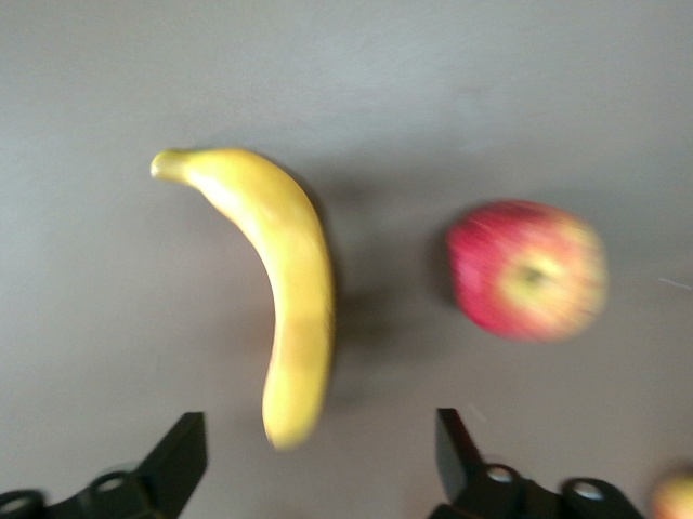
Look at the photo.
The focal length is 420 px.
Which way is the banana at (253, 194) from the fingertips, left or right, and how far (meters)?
0.039 m left, approximately.

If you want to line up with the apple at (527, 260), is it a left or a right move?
Right for the apple at (527, 260).

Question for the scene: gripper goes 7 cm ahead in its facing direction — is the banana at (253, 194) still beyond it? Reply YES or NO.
NO

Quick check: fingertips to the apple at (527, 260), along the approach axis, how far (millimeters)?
Something like 31 mm.

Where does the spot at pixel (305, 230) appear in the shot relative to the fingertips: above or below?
The spot at pixel (305, 230) appears above the fingertips in the shot.

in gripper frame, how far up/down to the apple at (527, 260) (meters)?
You'd move 0.062 m up.

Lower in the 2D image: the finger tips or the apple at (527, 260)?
The finger tips are lower in the 2D image.

